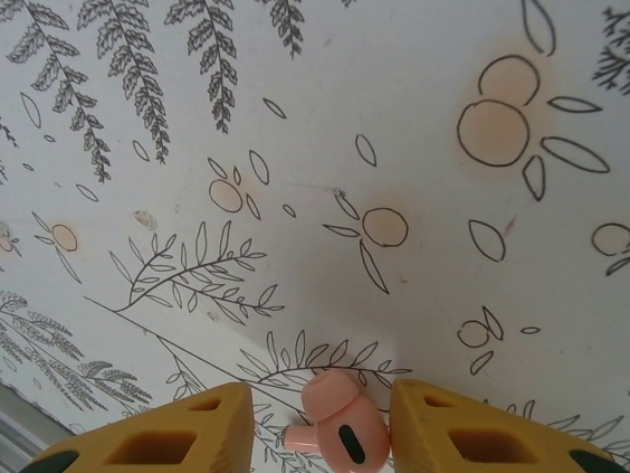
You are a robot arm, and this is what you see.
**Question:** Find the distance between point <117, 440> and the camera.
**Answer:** Point <117, 440> sits 2.7 inches from the camera.

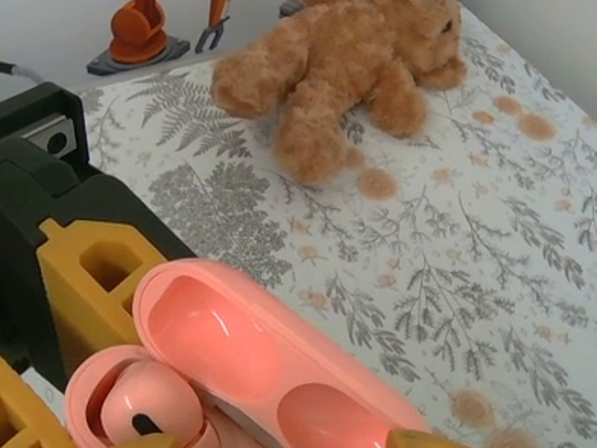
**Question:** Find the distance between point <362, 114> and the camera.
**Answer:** Point <362, 114> sits 24.7 inches from the camera.

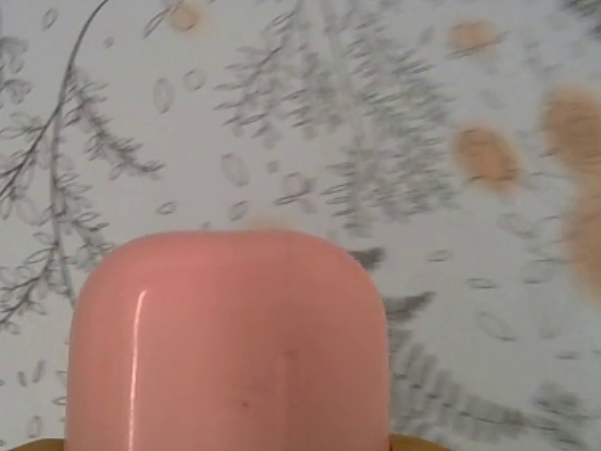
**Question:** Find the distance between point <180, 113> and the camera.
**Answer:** Point <180, 113> sits 7.5 inches from the camera.

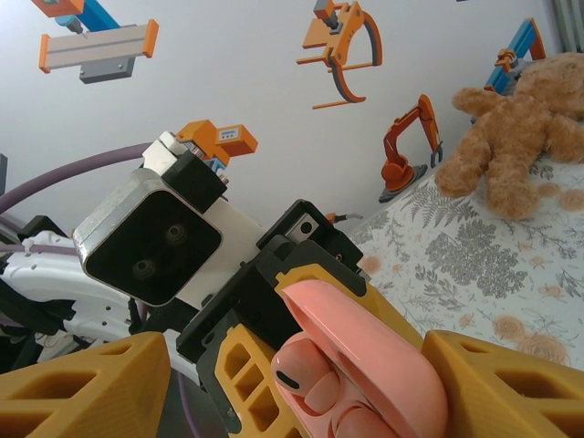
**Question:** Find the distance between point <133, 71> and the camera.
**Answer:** Point <133, 71> sits 22.3 inches from the camera.

